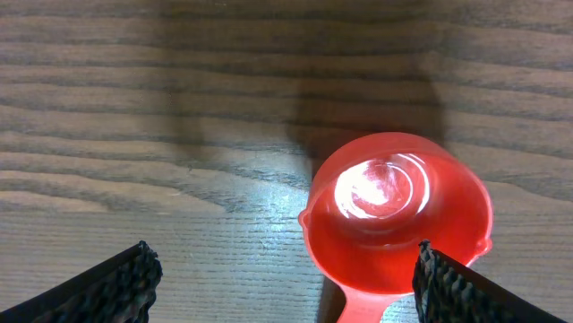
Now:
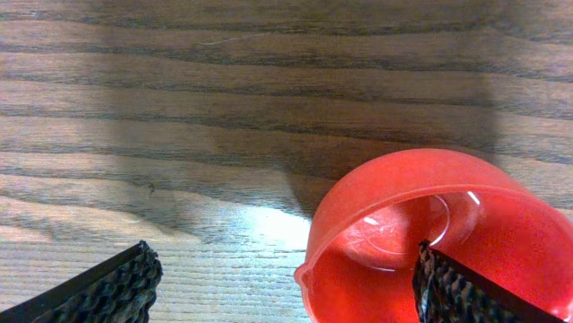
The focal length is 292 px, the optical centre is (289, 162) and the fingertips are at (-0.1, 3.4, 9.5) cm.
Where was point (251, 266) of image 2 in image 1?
[264, 231]
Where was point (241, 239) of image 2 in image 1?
[257, 208]
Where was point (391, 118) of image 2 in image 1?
[368, 114]
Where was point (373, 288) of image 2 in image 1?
[360, 245]
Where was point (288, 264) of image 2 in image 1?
[293, 229]
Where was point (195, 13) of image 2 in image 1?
[229, 40]
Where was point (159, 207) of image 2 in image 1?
[195, 183]
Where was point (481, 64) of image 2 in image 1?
[430, 76]
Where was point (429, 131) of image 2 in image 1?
[396, 123]
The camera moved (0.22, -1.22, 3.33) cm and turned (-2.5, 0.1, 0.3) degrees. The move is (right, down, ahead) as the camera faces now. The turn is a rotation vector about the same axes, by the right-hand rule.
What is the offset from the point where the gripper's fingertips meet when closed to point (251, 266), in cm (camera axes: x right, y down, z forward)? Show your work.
In image 1: (264, 231)
Lens distortion: small
Corrected for the turn = (264, 231) rotated by (2.5, -0.1, -0.3) degrees = (264, 218)
Parallax in y = 218 - 266 = -48 px
Pixels from centre = 218 - 162 = 56 px
Depth = (focal length · move down - pixels from centre · move ahead) / parallax = (292 · (-1.22) - 56 · 3.33) / (-48) = (-356.24 - 186.48) / (-48) = -542.72 / (-48) = 11.3 cm
Right of the camera = (x - centre x) · depth / focal length = (251 - 289) · 11.3 / 292 = -1.5 cm
Down from the camera = (y - centre y) · depth / focal length = (266 - 162) · 11.3 / 292 = 4.0 cm
From the fingertips = (right, down, depth) - fingertips = (-1.5, 4.0, 11.3) - (-0.1, 3.4, 9.5) = (-1.4, 0.6, 1.8) cm
Between the fingers? maybe
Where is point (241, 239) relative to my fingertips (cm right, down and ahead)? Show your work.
In image 1: (257, 208)
Lens distortion: small
Corrected for the turn = (257, 208) rotated by (2.5, -0.1, -0.3) degrees = (257, 195)
Parallax in y = 195 - 239 = -44 px
Pixels from centre = 195 - 162 = 33 px
Depth = (focal length · move down - pixels from centre · move ahead) / parallax = (292 · (-1.22) - 33 · 3.33) / (-44) = (-356.24 - 109.89) / (-44) = -466.13 / (-44) = 10.6 cm
Right of the camera = (x - centre x) · depth / focal length = (241 - 289) · 10.6 / 292 = -1.7 cm
Down from the camera = (y - centre y) · depth / focal length = (239 - 162) · 10.6 / 292 = 2.8 cm
From the fingertips = (right, down, depth) - fingertips = (-1.7, 2.8, 10.6) - (-0.1, 3.4, 9.5) = (-1.6, -0.6, 1.1) cm
Between the fingers? maybe
